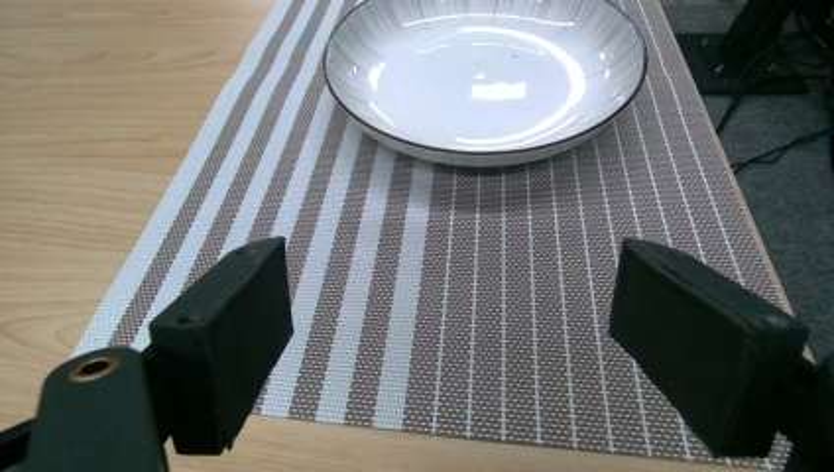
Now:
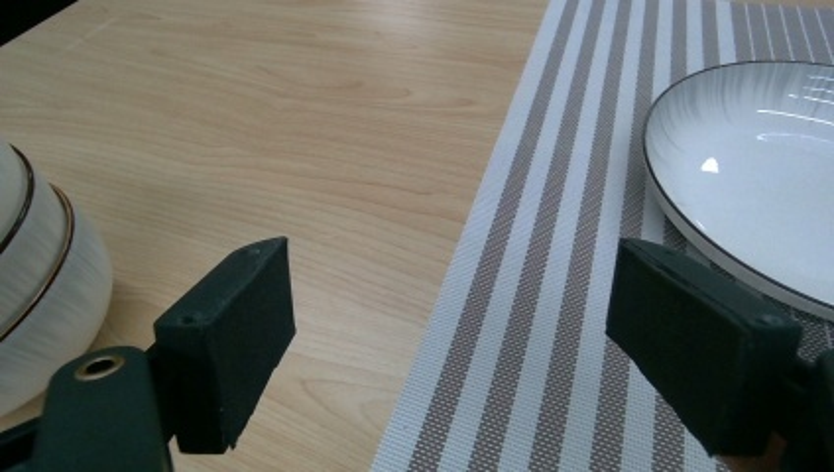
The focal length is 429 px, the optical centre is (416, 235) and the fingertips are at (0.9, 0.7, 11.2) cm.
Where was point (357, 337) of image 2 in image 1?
[63, 275]
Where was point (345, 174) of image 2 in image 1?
[76, 136]
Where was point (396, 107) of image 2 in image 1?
[138, 68]
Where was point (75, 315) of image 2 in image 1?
out of view
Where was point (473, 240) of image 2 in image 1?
[188, 171]
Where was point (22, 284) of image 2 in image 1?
out of view
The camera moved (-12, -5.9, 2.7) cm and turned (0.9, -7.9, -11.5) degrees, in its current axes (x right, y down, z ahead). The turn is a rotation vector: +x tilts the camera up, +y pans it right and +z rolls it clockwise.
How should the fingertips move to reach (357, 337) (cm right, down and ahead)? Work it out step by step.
Match in image 1: (63, 275)
Lens distortion: small
Without the rotation = (63, 275) rotated by (-0.9, 7.9, 11.5) degrees = (151, 219)
Disparity in x = 151 − 357 = -206 px
Pixels from centre = 151 − 416 = -265 px
Depth = (focal length × move right − pixels from centre × move ahead) ÷ disparity = (429 × (-12) − (-265) × 2.7) ÷ (-206) = (-5148 − (-715.5)) ÷ (-206) = -4432.5 ÷ (-206) = 21.5 cm
Right of the camera = (x − centre x) × depth ÷ focal length = (357 − 416) × 21.5 ÷ 429 = -3.0 cm
Down from the camera = (y − centre y) × depth ÷ focal length = (337 − 235) × 21.5 ÷ 429 = 5.1 cm
Offset = (right, down, depth) − fingertips = (-3.0, 5.1, 21.5) − (0.9, 0.7, 11.2) = (-3.9, 4.4, 10.3) cm
If I closed now, would that point be between the fingertips? no
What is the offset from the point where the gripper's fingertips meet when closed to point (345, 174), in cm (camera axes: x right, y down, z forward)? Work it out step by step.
Match in image 1: (76, 136)
Lens distortion: small
Without the rotation = (76, 136) rotated by (-0.9, 7.9, 11.5) degrees = (187, 97)
Disparity in x = 187 − 345 = -158 px
Pixels from centre = 187 − 416 = -229 px
Depth = (focal length × move right − pixels from centre × move ahead) ÷ disparity = (429 × (-12) − (-229) × 2.7) ÷ (-158) = (-5148 − (-618.3)) ÷ (-158) = -4529.7 ÷ (-158) = 28.7 cm
Right of the camera = (x − centre x) × depth ÷ focal length = (345 − 416) × 28.7 ÷ 429 = -4.7 cm
Down from the camera = (y − centre y) × depth ÷ focal length = (174 − 235) × 28.7 ÷ 429 = -4.1 cm
Offset = (right, down, depth) − fingertips = (-4.7, -4.1, 28.7) − (0.9, 0.7, 11.2) = (-5.6, -4.8, 17.5) cm
If I closed now, would that point be between the fingertips? no
